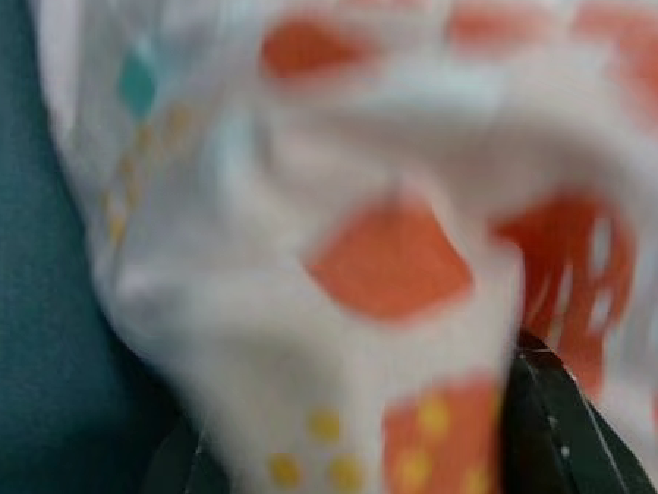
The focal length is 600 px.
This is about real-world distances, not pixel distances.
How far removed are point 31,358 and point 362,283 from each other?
18.0cm

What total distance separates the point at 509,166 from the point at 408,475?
0.044 meters

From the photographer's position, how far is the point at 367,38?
8.6 cm

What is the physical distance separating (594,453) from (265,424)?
0.038m

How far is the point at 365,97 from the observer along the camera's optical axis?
3.21 inches

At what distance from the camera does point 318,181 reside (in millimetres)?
80

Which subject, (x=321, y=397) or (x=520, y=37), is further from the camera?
(x=520, y=37)

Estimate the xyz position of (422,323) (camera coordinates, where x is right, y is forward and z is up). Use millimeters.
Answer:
(11, 70, -9)

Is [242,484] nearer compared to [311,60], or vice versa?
[242,484]

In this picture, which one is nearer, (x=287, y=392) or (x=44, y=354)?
(x=287, y=392)

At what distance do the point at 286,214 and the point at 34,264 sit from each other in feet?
0.602

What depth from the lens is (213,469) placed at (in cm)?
6.6

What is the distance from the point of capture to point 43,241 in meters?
0.237

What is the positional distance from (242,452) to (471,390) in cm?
2.7

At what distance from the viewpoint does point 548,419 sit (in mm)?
70

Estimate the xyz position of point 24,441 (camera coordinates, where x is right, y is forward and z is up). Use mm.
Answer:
(-99, 196, -64)

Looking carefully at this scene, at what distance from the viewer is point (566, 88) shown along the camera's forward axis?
83mm

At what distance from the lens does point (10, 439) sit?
0.631ft

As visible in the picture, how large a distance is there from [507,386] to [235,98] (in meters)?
0.057

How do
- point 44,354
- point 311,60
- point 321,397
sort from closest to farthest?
1. point 321,397
2. point 311,60
3. point 44,354

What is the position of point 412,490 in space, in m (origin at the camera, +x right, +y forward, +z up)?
(0.009, 0.065, -0.027)

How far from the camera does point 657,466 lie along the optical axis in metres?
0.090

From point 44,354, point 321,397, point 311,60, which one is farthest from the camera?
point 44,354
